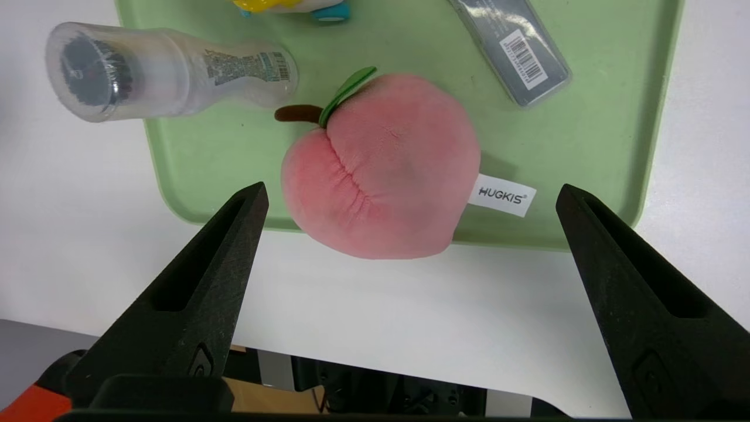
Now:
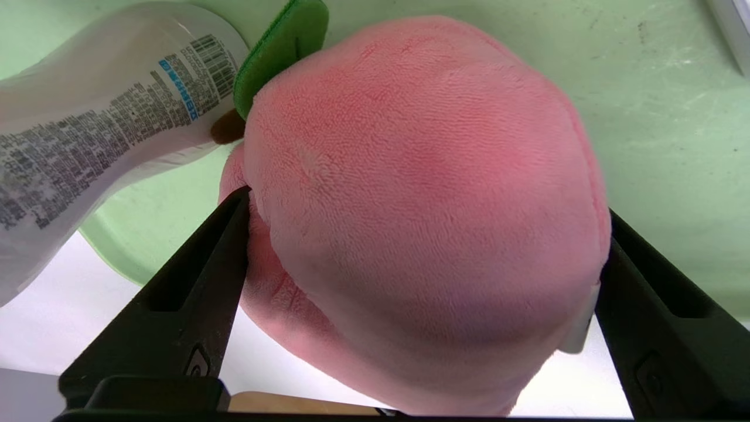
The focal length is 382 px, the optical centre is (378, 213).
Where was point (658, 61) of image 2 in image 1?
[480, 93]
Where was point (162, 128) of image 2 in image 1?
[256, 75]
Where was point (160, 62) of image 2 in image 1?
[261, 53]
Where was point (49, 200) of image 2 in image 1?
[220, 77]
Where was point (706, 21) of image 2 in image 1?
[496, 78]
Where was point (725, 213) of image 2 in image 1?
[525, 180]
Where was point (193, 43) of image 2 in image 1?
[273, 52]
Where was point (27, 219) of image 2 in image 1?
[213, 78]
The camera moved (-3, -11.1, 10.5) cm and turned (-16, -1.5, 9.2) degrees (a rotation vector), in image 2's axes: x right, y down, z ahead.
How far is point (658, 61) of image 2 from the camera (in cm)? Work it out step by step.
In image 1: (480, 93)
Lens distortion: small
Without the rotation = (480, 93) rotated by (16, 1.5, -9.2) degrees = (474, -60)
Shift in x = 474 - 658 = -184 px
Pixels from centre = 474 - 378 = 96 px
Depth = (focal length * move right - pixels from centre * move ahead) / shift = (382 * (-3) - 96 * 10.5) / (-184) = (-1146 - 1008) / (-184) = -2154 / (-184) = 11.7 cm
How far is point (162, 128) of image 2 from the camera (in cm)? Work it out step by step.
In image 1: (256, 75)
Lens distortion: small
Without the rotation = (256, 75) rotated by (16, 1.5, -9.2) degrees = (217, -35)
Shift in y = -35 - 128 = -163 px
Pixels from centre = -35 - 213 = -248 px
Depth = (focal length * move down - pixels from centre * move ahead) / shift = (382 * (-11.1) - (-248) * 10.5) / (-163) = (-4240.2 - (-2604)) / (-163) = -1636.2 / (-163) = 10.0 cm
